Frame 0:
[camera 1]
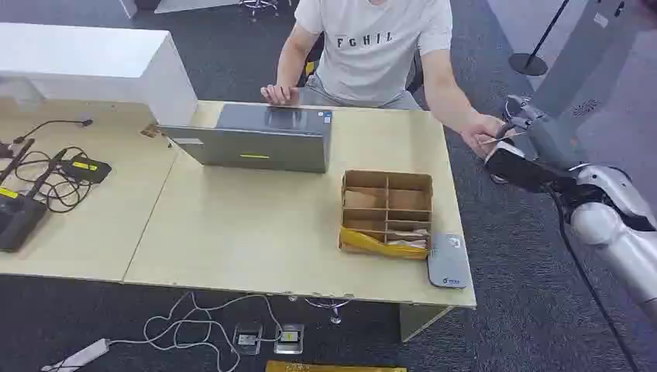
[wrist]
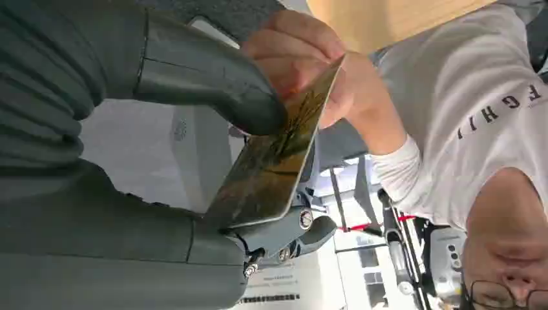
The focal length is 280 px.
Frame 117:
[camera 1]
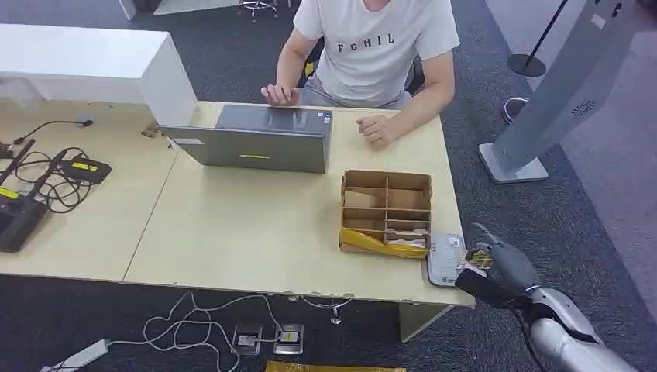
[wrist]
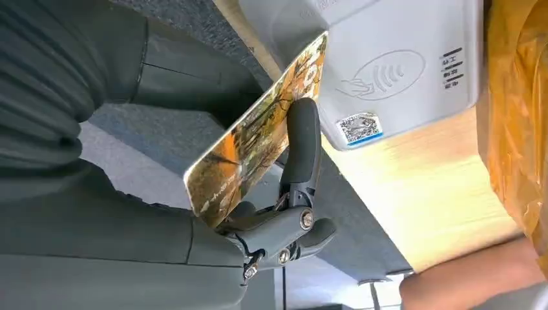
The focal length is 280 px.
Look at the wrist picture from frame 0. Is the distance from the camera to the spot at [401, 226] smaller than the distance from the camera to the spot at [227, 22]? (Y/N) N
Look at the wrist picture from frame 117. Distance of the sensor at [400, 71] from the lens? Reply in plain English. Approximately 0.13 metres.
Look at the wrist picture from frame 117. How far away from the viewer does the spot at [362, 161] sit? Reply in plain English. 0.23 metres or so.
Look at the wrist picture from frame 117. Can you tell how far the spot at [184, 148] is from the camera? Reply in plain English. Around 1.36 metres.
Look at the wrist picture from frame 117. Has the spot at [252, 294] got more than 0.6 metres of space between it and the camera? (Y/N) Y
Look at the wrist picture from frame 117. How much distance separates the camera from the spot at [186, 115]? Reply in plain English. The depth is 1.19 metres.
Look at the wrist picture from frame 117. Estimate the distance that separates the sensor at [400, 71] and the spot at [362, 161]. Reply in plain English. They're about 0.11 metres apart.
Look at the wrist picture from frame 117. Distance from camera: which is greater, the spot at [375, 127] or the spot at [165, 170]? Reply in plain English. The spot at [165, 170] is further away.
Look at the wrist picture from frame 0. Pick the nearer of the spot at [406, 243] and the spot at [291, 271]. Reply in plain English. Should be the spot at [406, 243].
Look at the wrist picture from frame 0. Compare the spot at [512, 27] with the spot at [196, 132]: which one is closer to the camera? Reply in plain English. The nearer one is the spot at [512, 27].
